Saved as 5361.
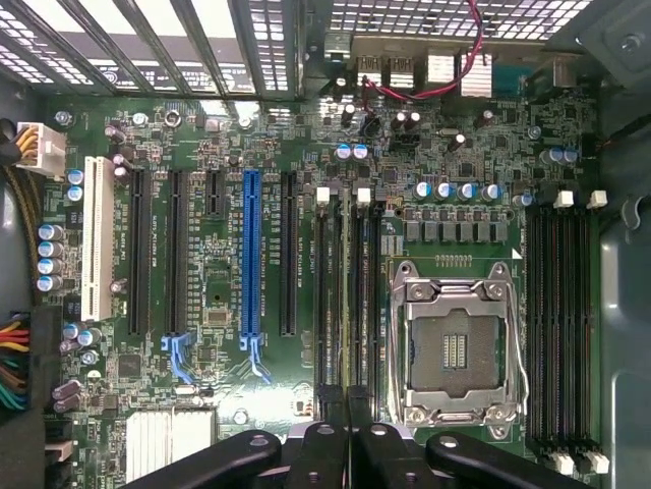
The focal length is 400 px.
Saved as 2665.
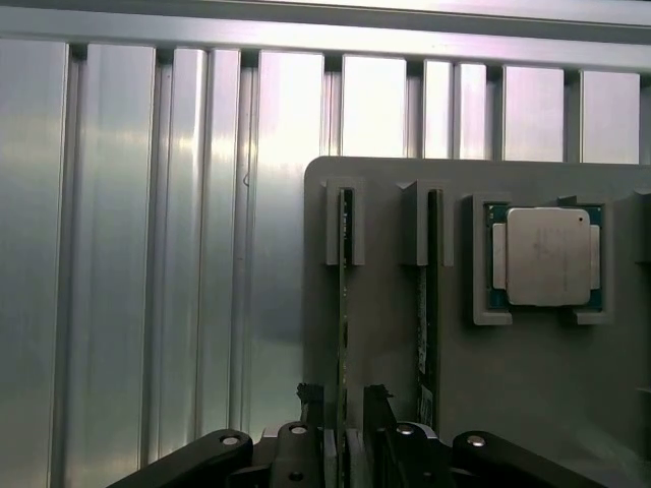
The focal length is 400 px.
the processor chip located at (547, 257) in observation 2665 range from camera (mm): 173
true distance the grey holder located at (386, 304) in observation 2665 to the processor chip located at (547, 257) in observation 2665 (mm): 73
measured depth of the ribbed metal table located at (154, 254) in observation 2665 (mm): 185
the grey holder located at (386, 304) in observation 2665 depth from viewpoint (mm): 182
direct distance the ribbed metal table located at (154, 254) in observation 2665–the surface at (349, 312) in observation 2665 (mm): 94
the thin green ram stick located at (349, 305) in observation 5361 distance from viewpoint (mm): 230
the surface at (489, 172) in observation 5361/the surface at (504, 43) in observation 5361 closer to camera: surface at (504, 43) in observation 5361
